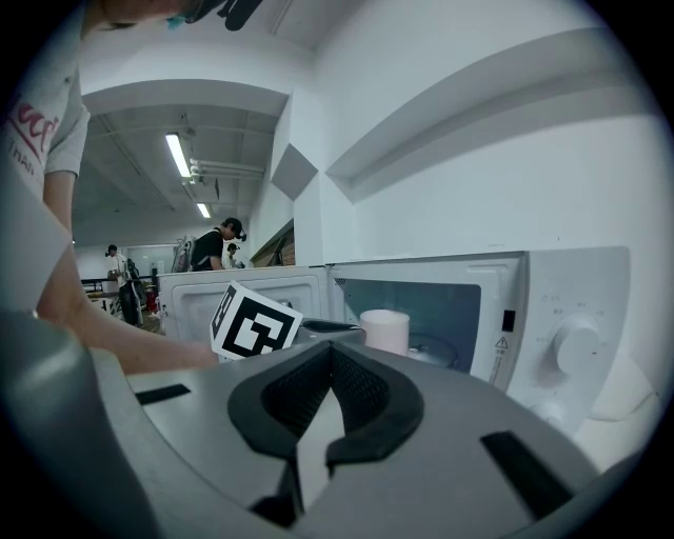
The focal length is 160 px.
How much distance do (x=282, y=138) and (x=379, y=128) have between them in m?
0.605

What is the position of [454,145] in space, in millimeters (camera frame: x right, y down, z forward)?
(375, -383, 366)

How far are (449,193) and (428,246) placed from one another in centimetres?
18.9

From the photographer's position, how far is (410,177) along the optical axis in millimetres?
523

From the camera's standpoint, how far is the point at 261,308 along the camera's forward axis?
0.131 meters

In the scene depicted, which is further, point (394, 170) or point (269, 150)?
point (269, 150)

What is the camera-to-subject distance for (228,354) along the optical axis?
0.367 ft

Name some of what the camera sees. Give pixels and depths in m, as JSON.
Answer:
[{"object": "cup", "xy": [383, 330], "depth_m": 0.226}]

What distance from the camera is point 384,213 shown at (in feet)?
2.109

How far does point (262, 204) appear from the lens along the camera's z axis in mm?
2542

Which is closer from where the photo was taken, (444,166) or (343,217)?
(444,166)

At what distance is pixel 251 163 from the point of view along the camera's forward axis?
2.570 meters

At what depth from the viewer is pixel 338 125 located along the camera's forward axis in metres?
0.605

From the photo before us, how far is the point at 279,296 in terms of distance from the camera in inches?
12.49

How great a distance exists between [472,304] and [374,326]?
0.956 feet

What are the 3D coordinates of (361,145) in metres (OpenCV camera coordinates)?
(0.099, -0.475, 0.540)

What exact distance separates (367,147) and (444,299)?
620 mm

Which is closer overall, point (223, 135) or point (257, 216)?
point (223, 135)
